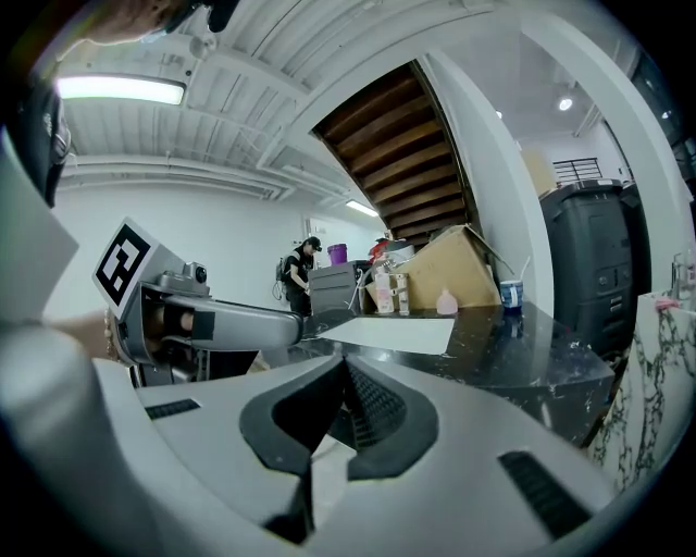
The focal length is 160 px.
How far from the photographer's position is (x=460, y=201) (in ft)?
6.55

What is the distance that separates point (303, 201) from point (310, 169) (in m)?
0.73

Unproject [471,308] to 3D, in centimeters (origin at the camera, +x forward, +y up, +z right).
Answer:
(54.5, -12.9, 47.8)

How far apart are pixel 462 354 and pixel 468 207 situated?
249.1 centimetres

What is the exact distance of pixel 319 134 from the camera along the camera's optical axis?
154.4 cm

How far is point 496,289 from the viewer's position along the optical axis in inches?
21.19

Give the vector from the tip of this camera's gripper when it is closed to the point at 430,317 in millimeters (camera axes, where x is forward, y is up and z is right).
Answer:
(465, -105, 314)

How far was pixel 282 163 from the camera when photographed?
6.772 feet

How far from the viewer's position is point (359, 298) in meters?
1.06

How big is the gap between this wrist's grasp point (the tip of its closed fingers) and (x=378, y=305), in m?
0.67

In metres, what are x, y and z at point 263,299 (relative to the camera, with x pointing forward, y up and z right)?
(2.312, -0.371, -1.290)

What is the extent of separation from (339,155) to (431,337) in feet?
7.16

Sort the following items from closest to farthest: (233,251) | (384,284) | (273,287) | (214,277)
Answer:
(384,284) < (214,277) < (233,251) < (273,287)

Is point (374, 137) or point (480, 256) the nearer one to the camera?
point (480, 256)

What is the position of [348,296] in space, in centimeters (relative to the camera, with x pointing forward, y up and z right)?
(112.2, -14.6, -0.1)

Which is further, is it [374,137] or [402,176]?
[402,176]

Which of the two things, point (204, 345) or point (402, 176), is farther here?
point (402, 176)

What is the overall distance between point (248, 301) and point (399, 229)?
2762mm

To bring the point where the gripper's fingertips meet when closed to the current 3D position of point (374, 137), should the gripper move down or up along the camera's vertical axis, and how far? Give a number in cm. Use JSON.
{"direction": "up", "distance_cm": 161.8}

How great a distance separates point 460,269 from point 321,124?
217.9cm

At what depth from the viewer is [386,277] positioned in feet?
2.42

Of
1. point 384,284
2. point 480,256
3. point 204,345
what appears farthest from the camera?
point 384,284

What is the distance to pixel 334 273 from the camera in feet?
3.89

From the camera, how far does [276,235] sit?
2.56 meters

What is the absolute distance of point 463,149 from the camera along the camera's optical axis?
4.618 ft

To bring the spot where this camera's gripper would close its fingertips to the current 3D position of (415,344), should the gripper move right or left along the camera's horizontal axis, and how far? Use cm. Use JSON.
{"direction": "right", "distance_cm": 17.4}

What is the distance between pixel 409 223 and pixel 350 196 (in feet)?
4.48
